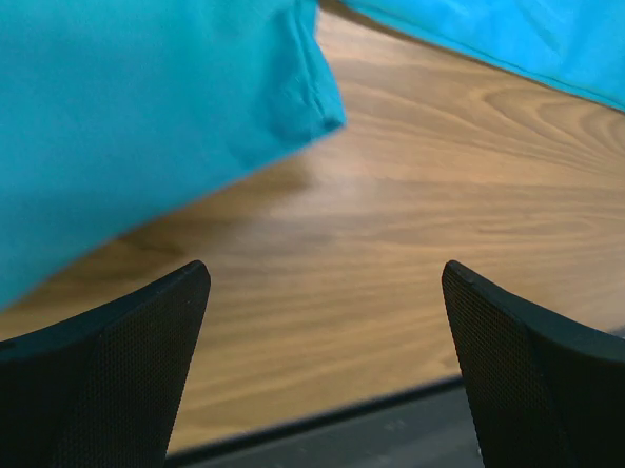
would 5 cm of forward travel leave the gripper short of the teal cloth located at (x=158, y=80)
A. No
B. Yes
A. No
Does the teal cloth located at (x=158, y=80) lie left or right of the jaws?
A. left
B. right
A. left
